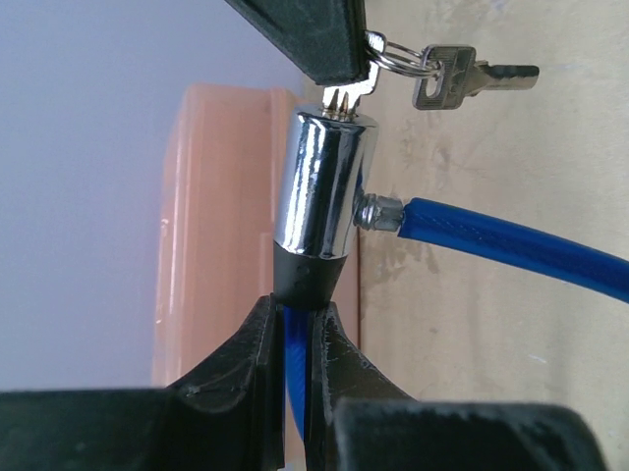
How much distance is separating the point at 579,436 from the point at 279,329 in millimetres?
89

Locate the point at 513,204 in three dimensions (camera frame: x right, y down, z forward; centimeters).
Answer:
(15.2, -2.4, 31.9)

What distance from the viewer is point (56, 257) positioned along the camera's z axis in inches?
21.83

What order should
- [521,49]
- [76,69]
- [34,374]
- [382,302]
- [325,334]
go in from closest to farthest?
[325,334], [521,49], [382,302], [34,374], [76,69]

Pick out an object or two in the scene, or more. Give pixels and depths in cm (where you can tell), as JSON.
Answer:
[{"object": "blue cable", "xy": [541, 255]}, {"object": "key", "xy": [345, 98], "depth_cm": 11.0}, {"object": "chrome lock cylinder", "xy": [323, 181], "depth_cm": 11.2}]

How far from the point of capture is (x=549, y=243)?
0.11 metres

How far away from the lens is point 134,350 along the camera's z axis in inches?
22.98

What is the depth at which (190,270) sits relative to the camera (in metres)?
0.42

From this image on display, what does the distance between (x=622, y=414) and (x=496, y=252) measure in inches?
8.13

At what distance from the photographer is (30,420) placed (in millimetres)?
32

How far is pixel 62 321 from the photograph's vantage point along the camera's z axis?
1.810 ft

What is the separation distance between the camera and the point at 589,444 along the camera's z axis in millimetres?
31

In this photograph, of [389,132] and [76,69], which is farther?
[76,69]

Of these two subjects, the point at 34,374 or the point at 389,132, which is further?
the point at 34,374

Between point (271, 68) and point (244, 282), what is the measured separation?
0.43 metres

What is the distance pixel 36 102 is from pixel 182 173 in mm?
277

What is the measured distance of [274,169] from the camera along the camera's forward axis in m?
0.47

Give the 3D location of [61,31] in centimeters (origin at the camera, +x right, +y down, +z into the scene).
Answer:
(-34.4, -27.7, 57.7)
